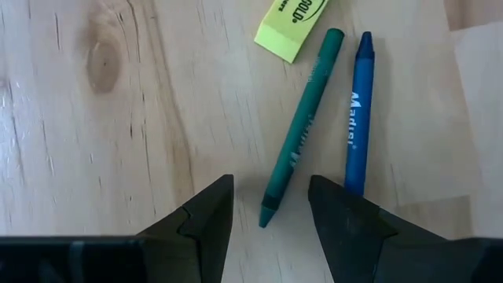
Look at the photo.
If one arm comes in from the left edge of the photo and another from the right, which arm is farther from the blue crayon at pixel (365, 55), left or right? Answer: left
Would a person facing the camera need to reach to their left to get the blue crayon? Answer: yes
